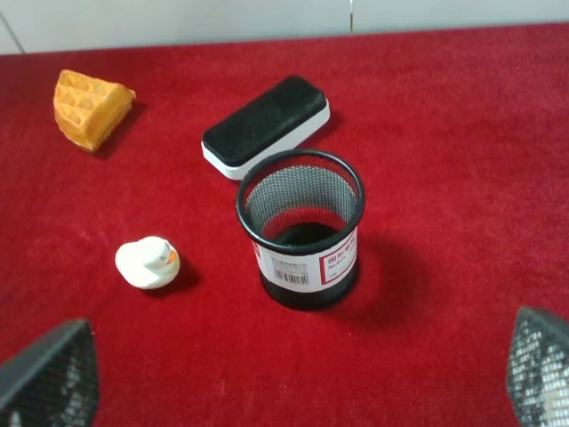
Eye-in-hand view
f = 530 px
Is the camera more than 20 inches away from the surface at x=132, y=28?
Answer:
Yes
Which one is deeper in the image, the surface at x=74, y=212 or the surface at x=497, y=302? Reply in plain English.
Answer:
I'd go with the surface at x=74, y=212.
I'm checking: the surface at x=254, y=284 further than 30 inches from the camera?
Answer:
No
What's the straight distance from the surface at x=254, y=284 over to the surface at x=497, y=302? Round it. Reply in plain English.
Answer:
7 inches
